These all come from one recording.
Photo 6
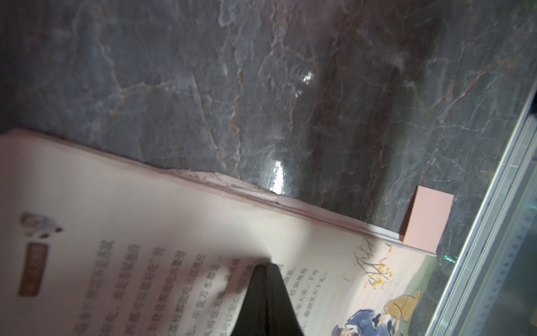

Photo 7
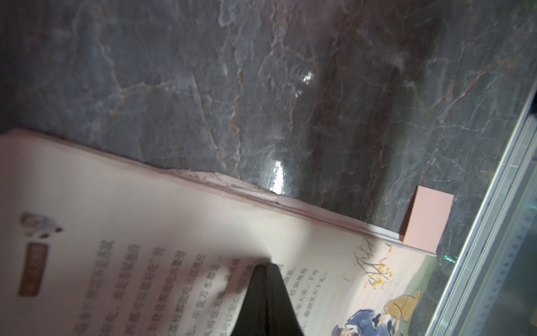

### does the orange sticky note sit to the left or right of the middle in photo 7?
right

